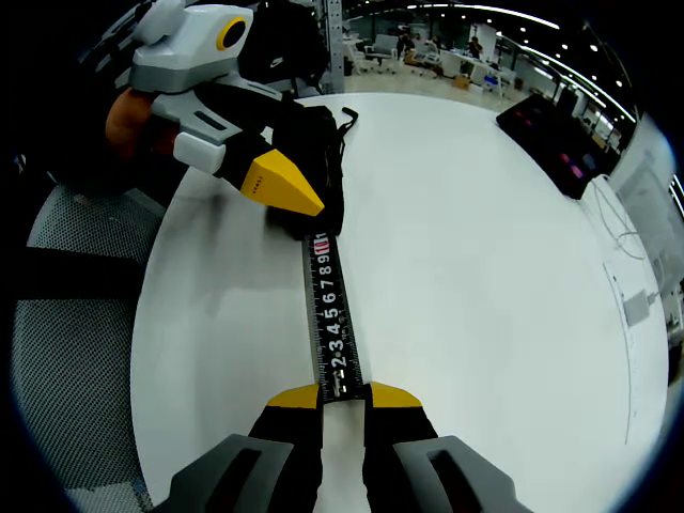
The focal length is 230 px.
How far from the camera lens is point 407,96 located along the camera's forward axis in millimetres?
349

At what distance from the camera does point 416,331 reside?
0.14 metres

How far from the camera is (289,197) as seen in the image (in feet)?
0.42

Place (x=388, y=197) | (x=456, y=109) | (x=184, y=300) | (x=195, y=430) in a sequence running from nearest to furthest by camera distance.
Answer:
1. (x=195, y=430)
2. (x=184, y=300)
3. (x=388, y=197)
4. (x=456, y=109)

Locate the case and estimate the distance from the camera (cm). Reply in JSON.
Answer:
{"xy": [315, 160], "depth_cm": 14.2}

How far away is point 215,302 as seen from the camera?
16.0cm

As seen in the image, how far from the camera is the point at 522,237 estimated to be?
17.5cm

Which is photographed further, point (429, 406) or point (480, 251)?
point (480, 251)

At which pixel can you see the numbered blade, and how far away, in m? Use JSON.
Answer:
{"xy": [329, 321], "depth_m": 0.121}

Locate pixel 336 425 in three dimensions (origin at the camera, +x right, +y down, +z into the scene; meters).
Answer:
(-0.005, 0.094, 0.116)

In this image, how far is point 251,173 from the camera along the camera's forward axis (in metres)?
0.12

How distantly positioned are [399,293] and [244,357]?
11.8cm

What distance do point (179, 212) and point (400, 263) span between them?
261mm

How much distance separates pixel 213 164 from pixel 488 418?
23.8 cm

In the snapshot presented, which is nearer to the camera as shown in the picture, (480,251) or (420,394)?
(420,394)

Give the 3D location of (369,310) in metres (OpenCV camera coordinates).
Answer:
(0.017, 0.025, 0.152)

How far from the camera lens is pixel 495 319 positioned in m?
0.14

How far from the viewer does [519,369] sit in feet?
0.40

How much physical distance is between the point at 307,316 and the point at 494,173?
27.6cm
